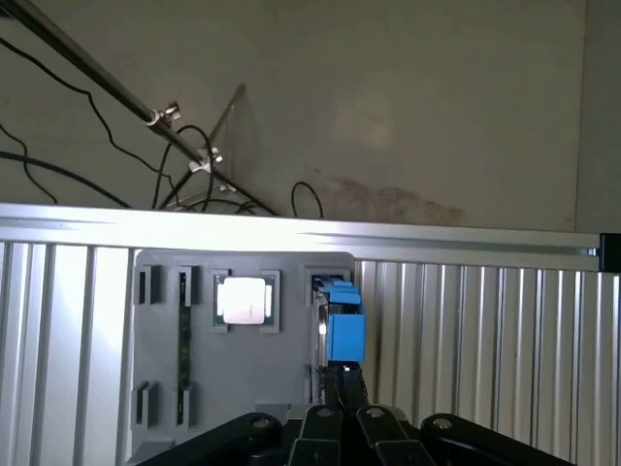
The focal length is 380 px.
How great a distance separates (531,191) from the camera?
123.5 cm

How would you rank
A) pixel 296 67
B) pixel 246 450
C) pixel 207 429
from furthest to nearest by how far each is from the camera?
pixel 296 67 > pixel 207 429 > pixel 246 450

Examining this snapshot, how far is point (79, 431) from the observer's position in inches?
14.13

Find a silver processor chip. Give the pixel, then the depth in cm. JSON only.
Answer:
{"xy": [243, 298], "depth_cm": 34.5}

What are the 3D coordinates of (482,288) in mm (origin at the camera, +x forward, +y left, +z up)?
(376, -171, -51)

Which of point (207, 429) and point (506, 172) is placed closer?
point (207, 429)

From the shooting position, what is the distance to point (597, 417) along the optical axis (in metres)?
0.37

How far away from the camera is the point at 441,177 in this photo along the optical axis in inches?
48.47

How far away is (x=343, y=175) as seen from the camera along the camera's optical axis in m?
1.22

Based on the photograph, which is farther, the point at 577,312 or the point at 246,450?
the point at 577,312

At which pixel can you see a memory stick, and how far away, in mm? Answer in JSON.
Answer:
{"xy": [182, 339], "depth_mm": 340}

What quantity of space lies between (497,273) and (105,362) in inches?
15.41

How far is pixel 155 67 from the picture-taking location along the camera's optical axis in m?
1.22

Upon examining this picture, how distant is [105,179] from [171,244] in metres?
1.00

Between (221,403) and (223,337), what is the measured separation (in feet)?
0.20

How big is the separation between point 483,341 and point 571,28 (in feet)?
4.58

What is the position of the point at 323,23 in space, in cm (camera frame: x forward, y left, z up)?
(124.6, -4.5, 70.3)

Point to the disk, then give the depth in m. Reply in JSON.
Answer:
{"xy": [343, 327], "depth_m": 0.211}

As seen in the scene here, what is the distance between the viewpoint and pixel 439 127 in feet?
4.07

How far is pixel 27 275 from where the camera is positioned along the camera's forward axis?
36.3 centimetres
